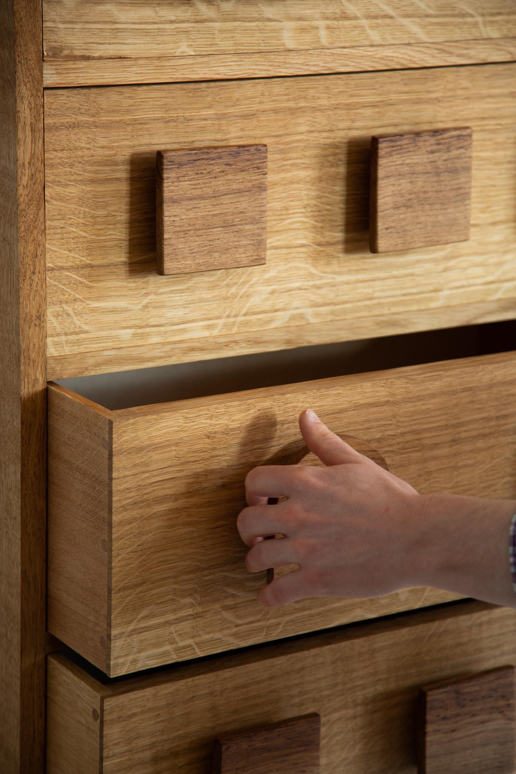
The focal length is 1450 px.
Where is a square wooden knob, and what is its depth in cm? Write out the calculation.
Location: (210, 208)
Edge pixels: (186, 273), (234, 146)
Apparent size = √((234 - 186)² + (273 - 146)²) = 136 px
True size ≈ 9.8 cm
Depth = focal length × true size / apparent size = 1450 × 9.8 / 136 = 104.5 cm
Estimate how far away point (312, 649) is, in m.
1.125
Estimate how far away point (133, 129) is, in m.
1.036
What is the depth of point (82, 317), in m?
1.055
